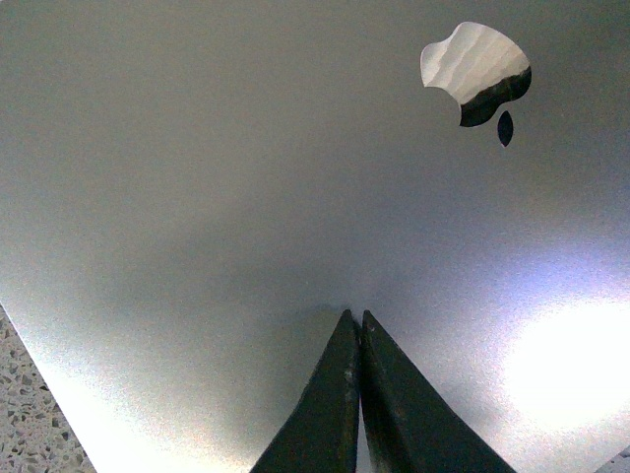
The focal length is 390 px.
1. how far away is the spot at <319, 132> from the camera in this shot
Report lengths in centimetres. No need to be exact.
10 centimeters.
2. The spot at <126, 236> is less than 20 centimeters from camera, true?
Yes.
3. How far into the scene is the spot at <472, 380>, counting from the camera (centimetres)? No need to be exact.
10 centimeters.
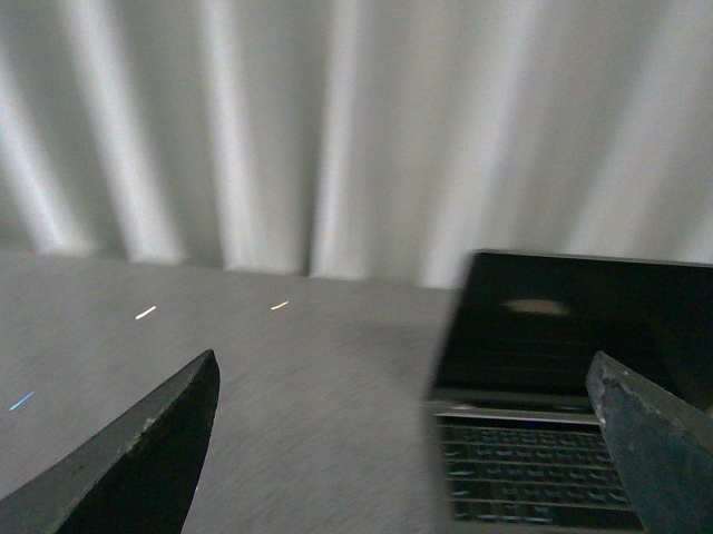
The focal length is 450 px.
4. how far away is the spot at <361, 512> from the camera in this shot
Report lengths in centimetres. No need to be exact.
35 centimeters.
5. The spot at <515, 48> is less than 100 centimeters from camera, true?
Yes.
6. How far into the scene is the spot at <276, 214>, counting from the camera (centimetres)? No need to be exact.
60 centimeters.
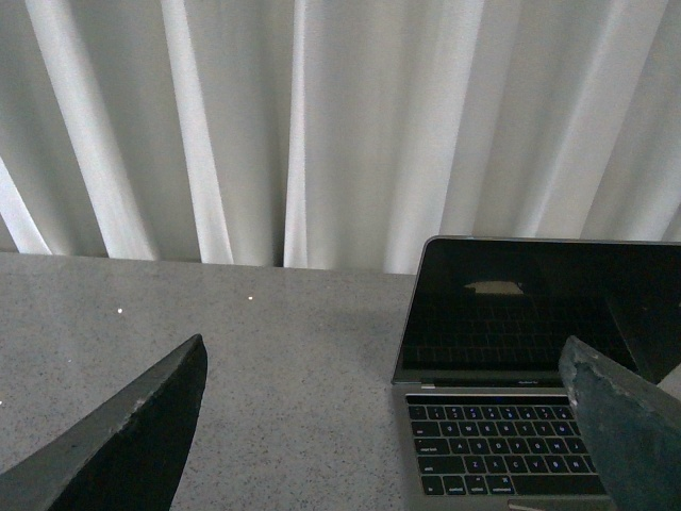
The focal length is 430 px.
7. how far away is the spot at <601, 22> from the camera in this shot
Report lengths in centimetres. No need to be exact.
46 centimeters.
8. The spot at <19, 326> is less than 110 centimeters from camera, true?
Yes.
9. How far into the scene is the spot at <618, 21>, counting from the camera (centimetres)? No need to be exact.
45 centimeters.
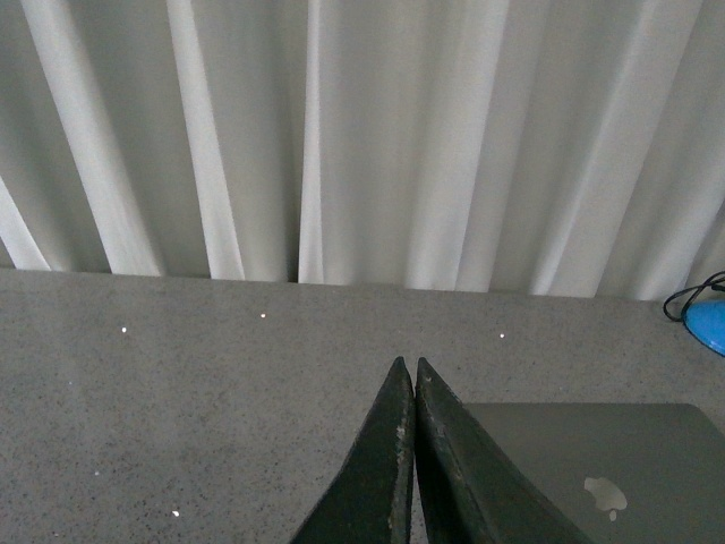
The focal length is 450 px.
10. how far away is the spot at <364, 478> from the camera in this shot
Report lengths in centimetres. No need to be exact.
6 centimeters.
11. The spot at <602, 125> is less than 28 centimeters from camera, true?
No.
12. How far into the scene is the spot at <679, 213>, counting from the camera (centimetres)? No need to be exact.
59 centimeters.
